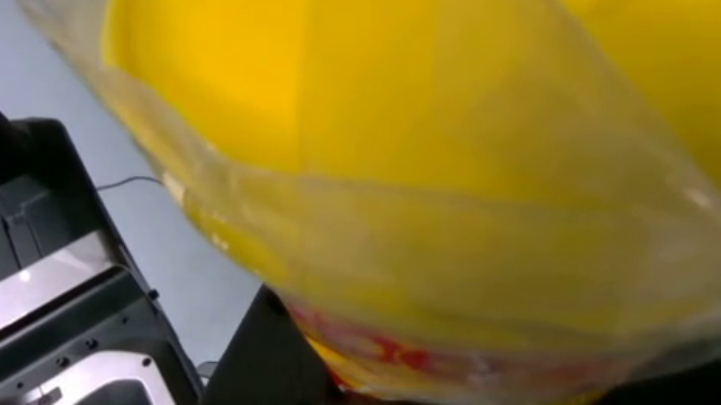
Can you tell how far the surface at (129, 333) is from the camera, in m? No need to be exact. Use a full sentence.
From the viewpoint of this photo, the surface at (129, 333) is 0.51 m away.

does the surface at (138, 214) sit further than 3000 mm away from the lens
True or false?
false

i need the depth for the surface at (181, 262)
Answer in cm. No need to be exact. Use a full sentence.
Seen from the camera, the surface at (181, 262) lies at a depth of 145 cm.

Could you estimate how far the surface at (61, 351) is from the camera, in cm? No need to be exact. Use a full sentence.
The surface at (61, 351) is at a depth of 51 cm.

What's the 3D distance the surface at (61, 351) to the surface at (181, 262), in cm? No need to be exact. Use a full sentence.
The Euclidean distance from the surface at (61, 351) to the surface at (181, 262) measures 96 cm.

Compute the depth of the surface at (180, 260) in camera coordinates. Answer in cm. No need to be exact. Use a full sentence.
Relative to the camera, the surface at (180, 260) sits at a depth of 145 cm.

